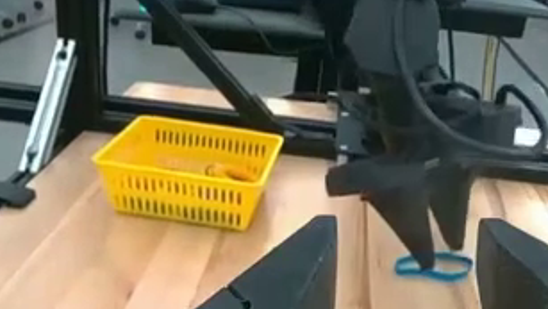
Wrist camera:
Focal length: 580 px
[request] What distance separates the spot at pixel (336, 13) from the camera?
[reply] 98.3 centimeters
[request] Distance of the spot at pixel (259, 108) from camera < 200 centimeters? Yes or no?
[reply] yes
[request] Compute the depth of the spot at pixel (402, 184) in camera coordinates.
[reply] 39.8 centimeters
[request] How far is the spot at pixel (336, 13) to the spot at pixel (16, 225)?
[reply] 63.0 centimeters
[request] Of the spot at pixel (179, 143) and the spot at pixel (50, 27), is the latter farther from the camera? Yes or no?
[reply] yes
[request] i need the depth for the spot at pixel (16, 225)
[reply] 53.9 centimeters
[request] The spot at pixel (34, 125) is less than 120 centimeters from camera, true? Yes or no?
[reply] yes
